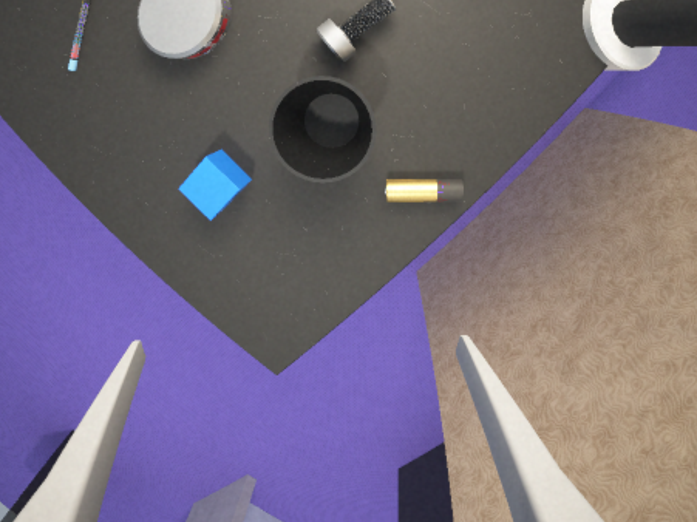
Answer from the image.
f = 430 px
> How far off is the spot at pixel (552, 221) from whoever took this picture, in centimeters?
91.6 centimeters
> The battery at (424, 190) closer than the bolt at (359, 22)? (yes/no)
no
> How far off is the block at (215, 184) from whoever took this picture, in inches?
14.2 inches
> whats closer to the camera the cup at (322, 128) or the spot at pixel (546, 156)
the cup at (322, 128)
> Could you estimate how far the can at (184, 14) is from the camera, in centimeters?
30.7 centimeters
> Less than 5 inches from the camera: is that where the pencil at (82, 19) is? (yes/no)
no
